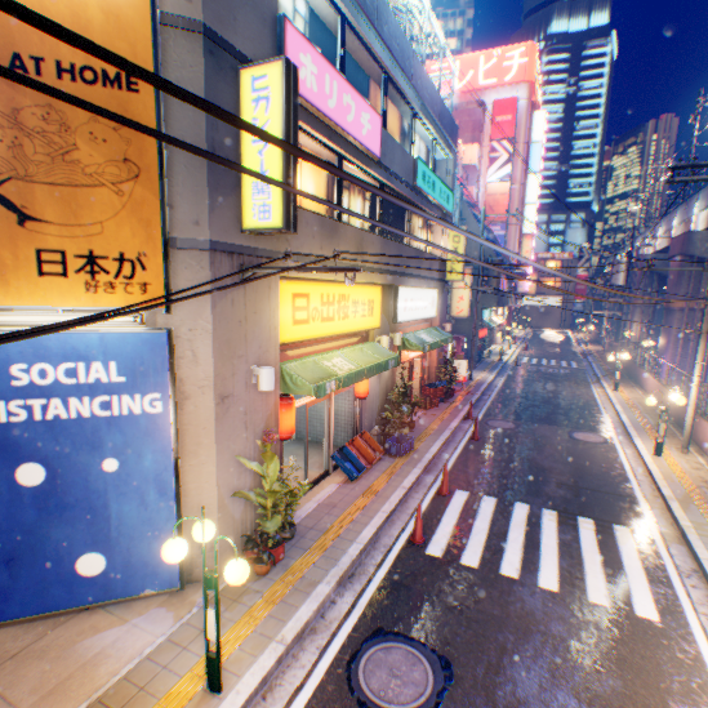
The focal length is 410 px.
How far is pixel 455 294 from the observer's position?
2813 centimetres

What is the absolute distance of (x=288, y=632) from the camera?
6144 mm

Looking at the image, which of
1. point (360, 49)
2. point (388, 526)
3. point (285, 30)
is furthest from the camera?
point (360, 49)

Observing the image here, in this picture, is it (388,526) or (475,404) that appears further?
(475,404)

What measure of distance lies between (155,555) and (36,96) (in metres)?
6.72

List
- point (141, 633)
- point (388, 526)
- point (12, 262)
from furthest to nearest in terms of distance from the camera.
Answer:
point (388, 526)
point (141, 633)
point (12, 262)

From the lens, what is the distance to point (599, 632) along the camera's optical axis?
6.52 m

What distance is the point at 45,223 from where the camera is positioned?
220 inches

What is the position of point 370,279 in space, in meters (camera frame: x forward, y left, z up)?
(12.14, -0.50, 2.18)

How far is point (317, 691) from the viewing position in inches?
214

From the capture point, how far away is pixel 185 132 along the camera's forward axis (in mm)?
6153

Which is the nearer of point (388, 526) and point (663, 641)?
point (663, 641)

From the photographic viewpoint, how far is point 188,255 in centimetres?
641

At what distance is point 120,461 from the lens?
6.31m

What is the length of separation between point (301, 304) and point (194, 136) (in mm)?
3837

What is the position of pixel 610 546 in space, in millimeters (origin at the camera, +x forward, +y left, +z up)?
(8850, -5620, -4213)

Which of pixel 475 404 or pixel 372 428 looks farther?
pixel 475 404

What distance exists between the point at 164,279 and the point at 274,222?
1925mm

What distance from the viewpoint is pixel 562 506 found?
1053 centimetres

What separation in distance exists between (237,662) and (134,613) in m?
2.04

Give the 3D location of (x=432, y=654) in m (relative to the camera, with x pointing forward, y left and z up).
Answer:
(6.05, -1.18, -4.50)

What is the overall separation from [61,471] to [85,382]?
1375 mm

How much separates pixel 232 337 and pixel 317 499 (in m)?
5.08
